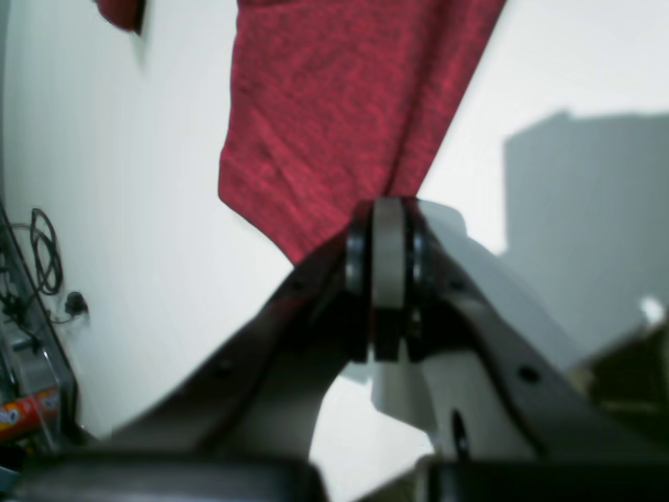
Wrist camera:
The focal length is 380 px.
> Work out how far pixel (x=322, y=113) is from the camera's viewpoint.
14.8 cm
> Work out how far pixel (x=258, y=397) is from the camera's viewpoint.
6.3 cm
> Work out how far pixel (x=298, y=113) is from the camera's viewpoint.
15.6 cm
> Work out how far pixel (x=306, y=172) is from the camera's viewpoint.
16.0 cm
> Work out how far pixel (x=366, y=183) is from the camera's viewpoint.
14.0 cm
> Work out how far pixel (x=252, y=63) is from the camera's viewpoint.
16.4 cm
